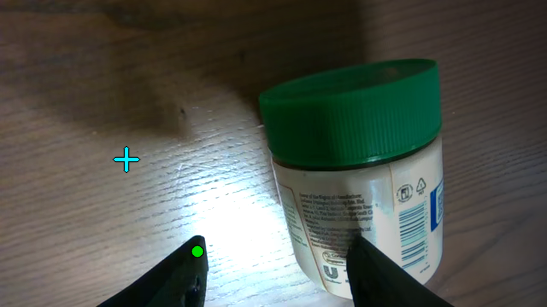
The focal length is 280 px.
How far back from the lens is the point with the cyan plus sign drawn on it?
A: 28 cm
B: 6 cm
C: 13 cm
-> C
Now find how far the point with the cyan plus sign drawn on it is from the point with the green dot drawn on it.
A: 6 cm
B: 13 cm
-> A
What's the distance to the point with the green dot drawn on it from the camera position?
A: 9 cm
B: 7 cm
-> A
